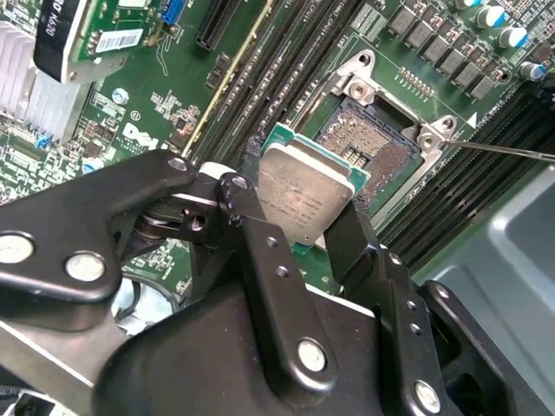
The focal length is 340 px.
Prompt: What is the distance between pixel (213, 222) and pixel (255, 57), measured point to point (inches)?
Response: 3.7

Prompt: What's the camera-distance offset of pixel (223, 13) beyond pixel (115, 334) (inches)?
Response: 3.4

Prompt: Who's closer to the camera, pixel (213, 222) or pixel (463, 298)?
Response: pixel (213, 222)

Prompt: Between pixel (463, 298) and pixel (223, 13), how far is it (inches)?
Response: 7.7

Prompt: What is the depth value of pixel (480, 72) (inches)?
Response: 6.4

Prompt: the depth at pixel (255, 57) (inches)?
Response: 6.4

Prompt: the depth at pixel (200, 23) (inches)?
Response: 6.0

